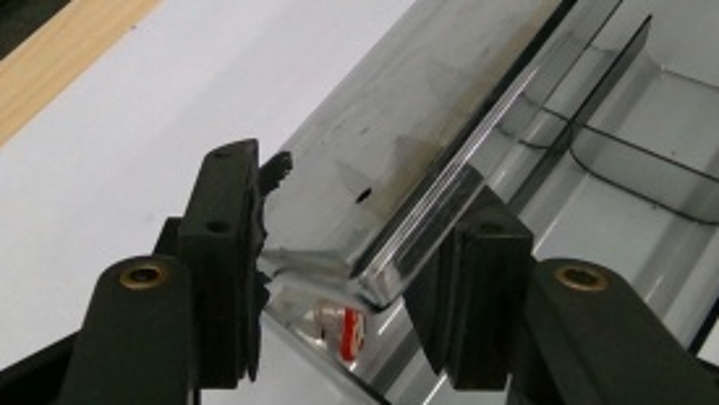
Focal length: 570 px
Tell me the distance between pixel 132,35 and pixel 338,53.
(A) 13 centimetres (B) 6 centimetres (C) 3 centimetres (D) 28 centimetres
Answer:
A
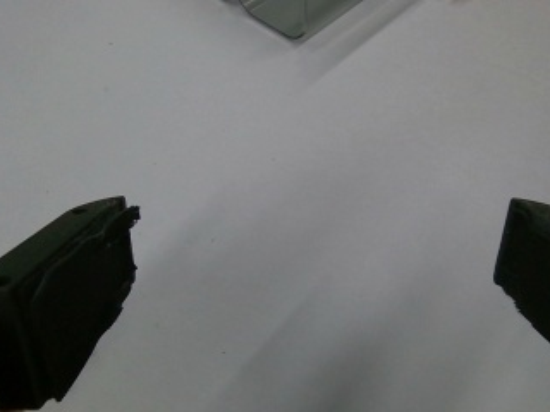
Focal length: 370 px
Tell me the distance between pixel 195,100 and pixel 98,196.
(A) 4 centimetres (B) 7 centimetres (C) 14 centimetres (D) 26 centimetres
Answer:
B
